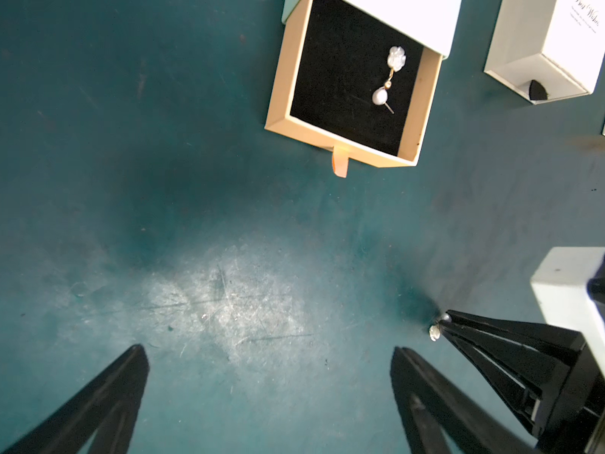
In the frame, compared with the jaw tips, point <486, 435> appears lower.
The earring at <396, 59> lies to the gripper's right.
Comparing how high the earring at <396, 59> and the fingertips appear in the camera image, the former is higher.
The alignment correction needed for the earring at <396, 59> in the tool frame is 7.1 cm right and 10.0 cm up.
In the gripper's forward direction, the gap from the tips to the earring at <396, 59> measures 10.7 cm.
